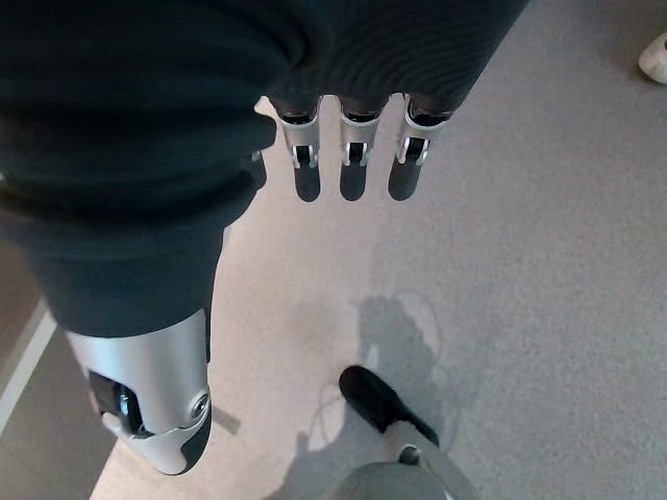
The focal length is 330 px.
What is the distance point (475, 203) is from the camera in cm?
63.5

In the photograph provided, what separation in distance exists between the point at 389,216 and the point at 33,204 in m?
0.647

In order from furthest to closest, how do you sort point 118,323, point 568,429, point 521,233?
point 521,233, point 568,429, point 118,323

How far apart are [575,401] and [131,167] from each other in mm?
692

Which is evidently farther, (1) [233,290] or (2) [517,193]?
(1) [233,290]

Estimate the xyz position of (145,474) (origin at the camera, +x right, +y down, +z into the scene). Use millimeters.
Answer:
(-351, 426, 674)

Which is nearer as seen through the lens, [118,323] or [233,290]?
[118,323]

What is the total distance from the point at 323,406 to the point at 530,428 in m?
0.345

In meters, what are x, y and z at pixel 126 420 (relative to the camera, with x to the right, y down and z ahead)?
(-0.054, 0.043, 0.093)

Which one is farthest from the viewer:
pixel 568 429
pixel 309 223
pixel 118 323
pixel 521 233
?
pixel 309 223

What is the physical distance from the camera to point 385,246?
0.656 metres

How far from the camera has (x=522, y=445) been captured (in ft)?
1.746

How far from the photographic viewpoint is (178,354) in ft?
0.298

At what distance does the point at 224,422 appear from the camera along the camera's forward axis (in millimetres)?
661

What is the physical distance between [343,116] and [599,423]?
0.645m

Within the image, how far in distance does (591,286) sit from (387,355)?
36.4 cm

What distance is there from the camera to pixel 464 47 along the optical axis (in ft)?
0.249

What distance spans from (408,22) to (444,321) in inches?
23.29

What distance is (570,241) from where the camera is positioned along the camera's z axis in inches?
23.02

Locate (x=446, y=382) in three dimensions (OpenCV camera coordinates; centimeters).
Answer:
(22.4, 20.4, 57.6)

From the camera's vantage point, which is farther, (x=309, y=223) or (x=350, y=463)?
(x=309, y=223)

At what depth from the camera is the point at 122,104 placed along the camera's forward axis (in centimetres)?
5.2

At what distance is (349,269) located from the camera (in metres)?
0.663
